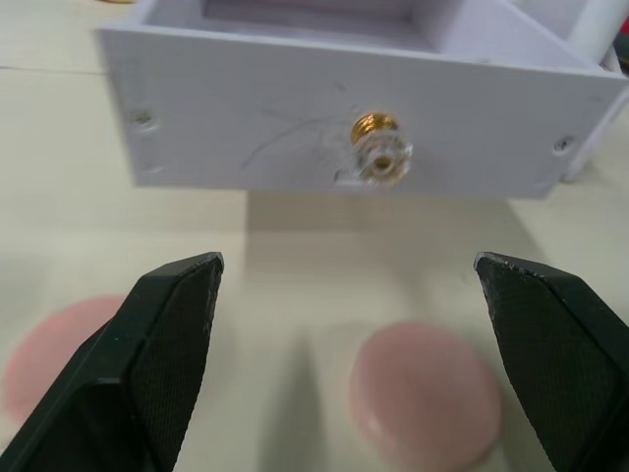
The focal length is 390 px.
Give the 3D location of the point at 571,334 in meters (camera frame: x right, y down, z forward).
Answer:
(0.044, 0.017, 0.065)

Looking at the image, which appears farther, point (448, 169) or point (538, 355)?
point (448, 169)

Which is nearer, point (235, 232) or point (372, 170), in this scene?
point (372, 170)

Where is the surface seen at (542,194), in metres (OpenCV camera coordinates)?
(0.088, -0.015, 0.148)

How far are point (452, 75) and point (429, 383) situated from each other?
0.106 meters

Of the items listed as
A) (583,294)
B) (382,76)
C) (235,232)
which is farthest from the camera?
(235,232)

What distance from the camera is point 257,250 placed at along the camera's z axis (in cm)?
19.4

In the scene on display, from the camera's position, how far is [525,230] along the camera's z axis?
228 millimetres

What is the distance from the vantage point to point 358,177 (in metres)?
0.130

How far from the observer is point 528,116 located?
0.405 feet

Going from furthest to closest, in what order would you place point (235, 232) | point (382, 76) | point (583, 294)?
1. point (235, 232)
2. point (382, 76)
3. point (583, 294)

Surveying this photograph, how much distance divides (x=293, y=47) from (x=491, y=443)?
13.9 cm

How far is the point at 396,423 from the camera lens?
13.2 cm

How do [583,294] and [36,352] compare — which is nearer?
[583,294]

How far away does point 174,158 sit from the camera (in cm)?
12.0

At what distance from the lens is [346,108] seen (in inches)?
4.52

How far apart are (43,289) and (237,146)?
0.363 feet

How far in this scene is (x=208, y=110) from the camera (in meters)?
0.110

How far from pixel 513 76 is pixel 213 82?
0.087 metres

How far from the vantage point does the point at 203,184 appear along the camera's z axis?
12.9 centimetres

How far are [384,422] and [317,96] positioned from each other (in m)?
0.110

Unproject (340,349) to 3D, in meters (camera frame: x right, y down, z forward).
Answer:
(0.011, 0.047, 0.156)

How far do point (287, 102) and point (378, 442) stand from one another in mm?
114
